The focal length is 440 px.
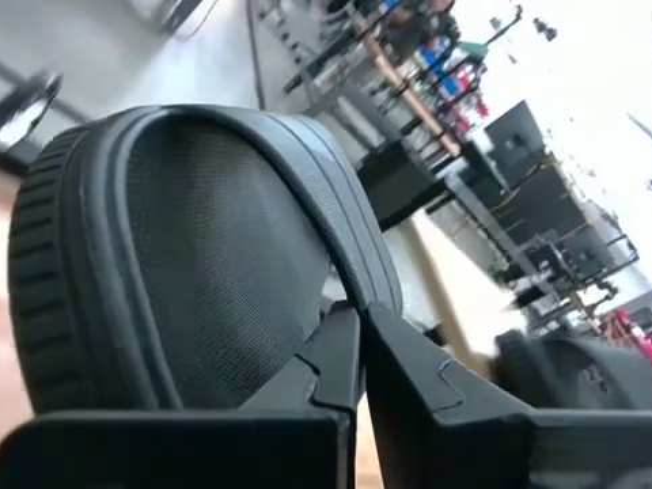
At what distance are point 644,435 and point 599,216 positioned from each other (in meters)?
5.32

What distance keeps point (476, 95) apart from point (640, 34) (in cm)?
136.8

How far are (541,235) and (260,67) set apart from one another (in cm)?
341.4

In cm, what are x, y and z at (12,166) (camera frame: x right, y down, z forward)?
(-17.6, -4.4, 24.6)

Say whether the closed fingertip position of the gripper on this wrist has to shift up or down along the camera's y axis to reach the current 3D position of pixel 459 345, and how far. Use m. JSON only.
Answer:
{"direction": "down", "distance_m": 0.035}

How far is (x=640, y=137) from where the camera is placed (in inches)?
163.10

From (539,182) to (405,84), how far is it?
2.09 metres

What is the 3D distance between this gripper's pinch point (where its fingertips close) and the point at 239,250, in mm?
52

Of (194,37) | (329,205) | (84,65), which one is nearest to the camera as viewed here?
(329,205)

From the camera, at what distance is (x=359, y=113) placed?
3.92 meters

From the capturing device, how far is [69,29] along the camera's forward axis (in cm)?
217.1

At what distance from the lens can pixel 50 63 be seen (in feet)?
6.34

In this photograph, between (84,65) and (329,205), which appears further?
(84,65)

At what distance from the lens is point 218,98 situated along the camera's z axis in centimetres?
301.5

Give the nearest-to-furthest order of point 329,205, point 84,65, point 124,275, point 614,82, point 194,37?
point 124,275
point 329,205
point 84,65
point 194,37
point 614,82

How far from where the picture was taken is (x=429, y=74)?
165.75 inches

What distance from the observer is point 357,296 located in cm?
11.6

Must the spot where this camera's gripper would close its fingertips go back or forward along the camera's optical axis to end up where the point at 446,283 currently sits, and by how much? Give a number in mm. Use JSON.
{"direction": "forward", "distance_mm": 155}

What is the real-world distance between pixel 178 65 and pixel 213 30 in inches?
39.96

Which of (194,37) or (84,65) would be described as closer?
(84,65)

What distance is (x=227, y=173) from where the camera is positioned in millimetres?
136

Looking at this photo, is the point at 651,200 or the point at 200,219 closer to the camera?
the point at 200,219

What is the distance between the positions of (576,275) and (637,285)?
1.904 feet

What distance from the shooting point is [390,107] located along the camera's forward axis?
3.95 metres

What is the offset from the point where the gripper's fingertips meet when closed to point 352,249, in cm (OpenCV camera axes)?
(-0.3, -1.9, 1.4)

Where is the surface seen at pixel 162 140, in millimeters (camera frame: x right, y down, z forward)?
(-44, -28, 118)

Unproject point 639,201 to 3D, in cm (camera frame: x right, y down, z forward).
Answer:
(313.0, -42.6, 435.4)
